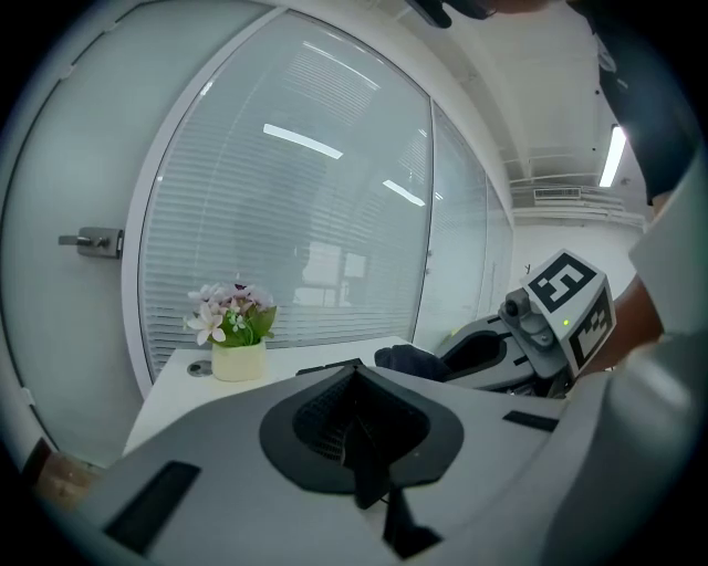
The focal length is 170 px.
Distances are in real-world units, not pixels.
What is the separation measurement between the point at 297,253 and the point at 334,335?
0.310m

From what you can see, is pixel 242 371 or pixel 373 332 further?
pixel 373 332

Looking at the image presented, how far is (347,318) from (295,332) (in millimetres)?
191

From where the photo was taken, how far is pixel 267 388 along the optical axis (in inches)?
2.86

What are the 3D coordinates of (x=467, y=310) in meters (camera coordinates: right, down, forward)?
(0.923, 0.208, 1.188)

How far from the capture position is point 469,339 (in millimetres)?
165

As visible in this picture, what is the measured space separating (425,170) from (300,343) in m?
0.997

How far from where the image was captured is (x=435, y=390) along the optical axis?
0.222 ft

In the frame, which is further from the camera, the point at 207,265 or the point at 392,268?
the point at 392,268

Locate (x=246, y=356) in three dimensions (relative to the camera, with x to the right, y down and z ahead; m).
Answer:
(-0.214, 0.145, 0.286)

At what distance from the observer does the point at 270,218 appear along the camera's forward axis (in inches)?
16.53

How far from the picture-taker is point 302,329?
0.515 metres

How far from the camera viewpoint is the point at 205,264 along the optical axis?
34.3 centimetres

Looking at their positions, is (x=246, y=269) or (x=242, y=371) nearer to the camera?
(x=242, y=371)

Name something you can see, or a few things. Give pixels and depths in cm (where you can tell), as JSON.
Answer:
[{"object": "phone", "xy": [326, 366]}, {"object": "cloth", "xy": [412, 359], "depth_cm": 15.1}]

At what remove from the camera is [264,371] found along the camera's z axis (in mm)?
329

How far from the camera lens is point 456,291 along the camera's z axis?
103.1 centimetres

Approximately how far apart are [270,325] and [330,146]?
0.587 meters
